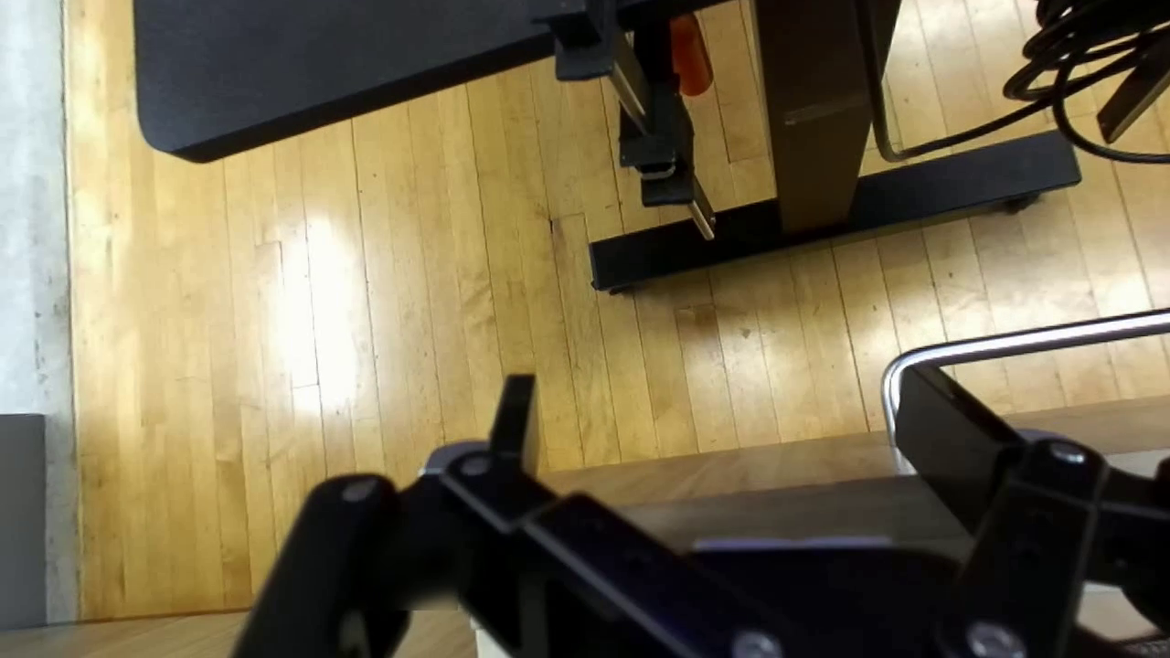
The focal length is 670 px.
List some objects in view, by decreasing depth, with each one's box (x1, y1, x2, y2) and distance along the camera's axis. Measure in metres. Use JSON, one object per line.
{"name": "gray box", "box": [0, 414, 46, 631], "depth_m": 1.306}
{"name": "black desk", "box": [134, 0, 1080, 291], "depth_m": 0.261}

